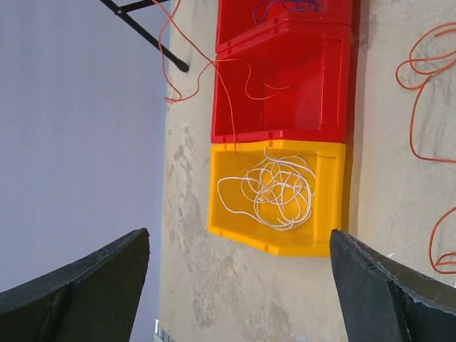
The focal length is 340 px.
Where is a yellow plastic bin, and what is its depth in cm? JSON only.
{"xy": [307, 241], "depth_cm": 37.1}
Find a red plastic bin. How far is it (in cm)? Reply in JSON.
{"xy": [301, 58], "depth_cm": 41.9}
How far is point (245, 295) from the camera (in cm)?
51.7
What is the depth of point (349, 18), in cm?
34.1
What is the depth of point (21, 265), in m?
0.644
